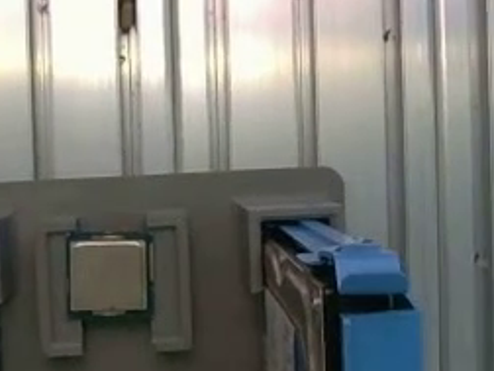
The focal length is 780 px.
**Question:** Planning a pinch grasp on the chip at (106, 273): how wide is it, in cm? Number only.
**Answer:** 3.3

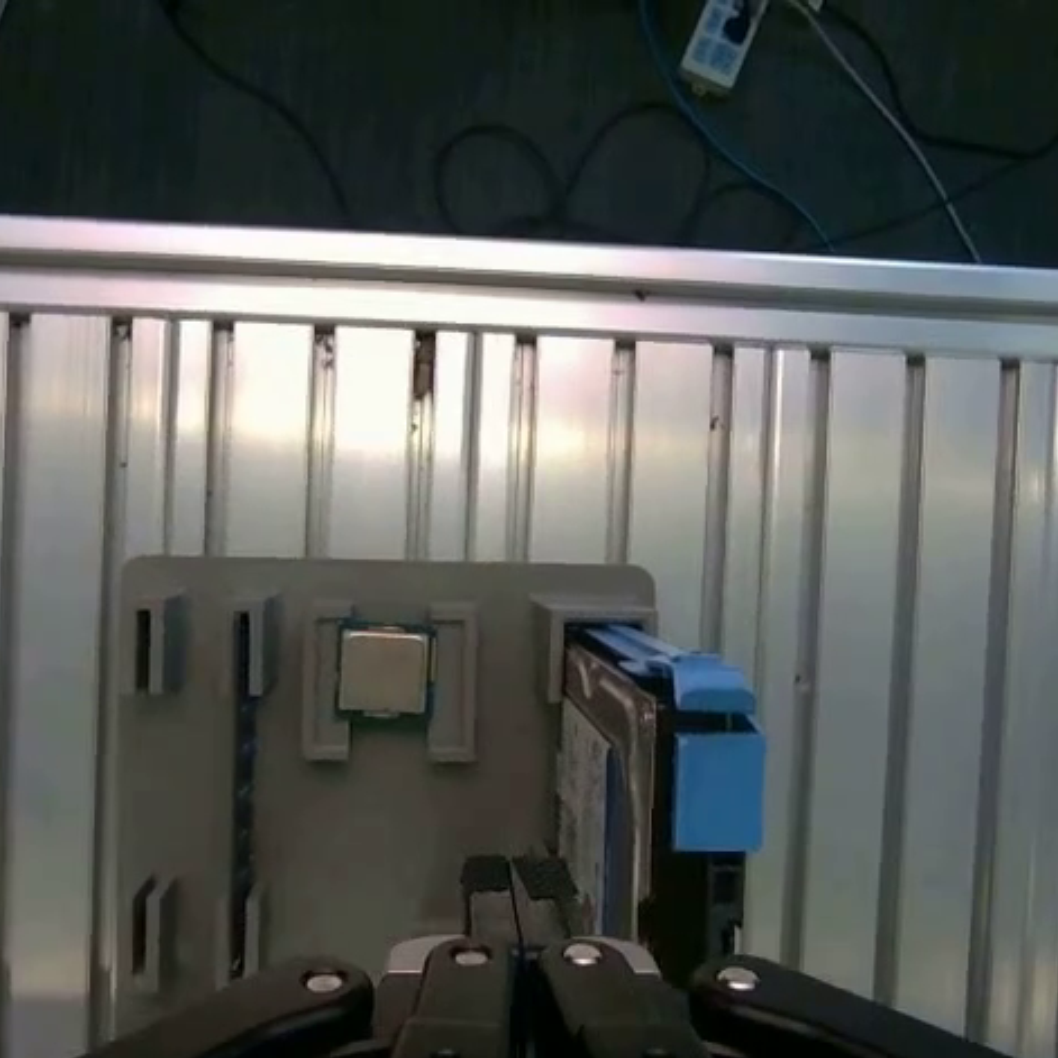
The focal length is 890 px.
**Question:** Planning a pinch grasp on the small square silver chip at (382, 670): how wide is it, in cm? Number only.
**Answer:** 3.3

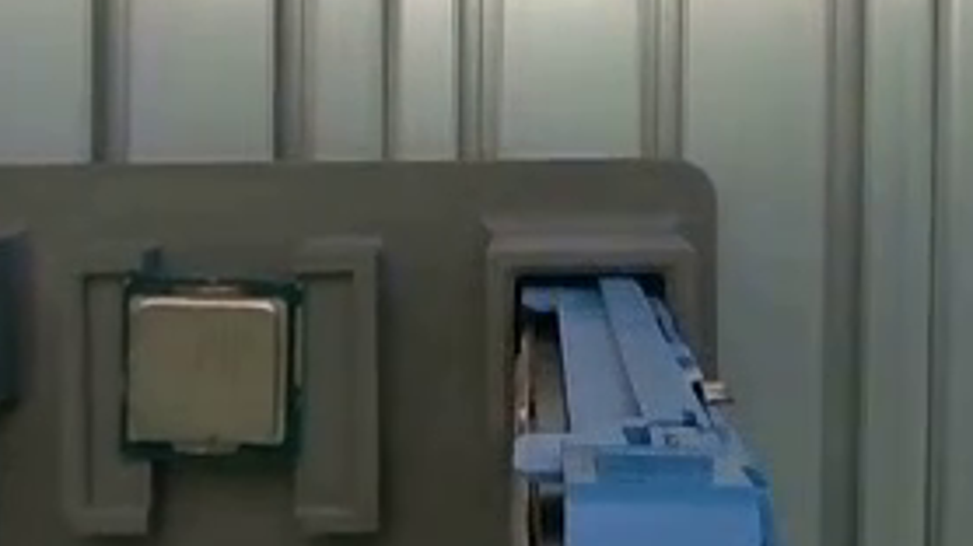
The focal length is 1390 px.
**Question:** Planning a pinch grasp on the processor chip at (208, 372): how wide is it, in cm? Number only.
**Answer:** 3.3

